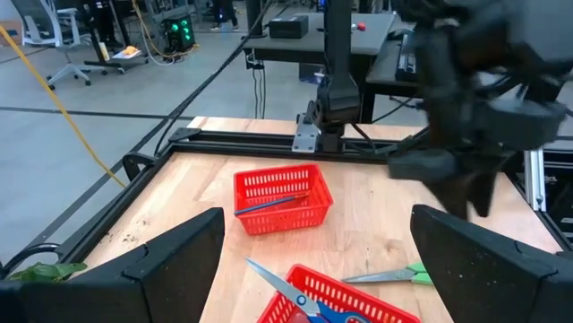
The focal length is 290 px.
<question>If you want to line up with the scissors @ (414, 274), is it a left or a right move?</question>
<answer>right</answer>
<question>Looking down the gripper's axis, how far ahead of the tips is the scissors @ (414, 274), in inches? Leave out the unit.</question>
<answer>9.2</answer>
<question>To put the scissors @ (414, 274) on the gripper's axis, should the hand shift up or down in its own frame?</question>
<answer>down</answer>
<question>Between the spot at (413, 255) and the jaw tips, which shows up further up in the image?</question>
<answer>the jaw tips</answer>
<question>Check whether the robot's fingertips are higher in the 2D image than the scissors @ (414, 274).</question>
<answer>yes</answer>
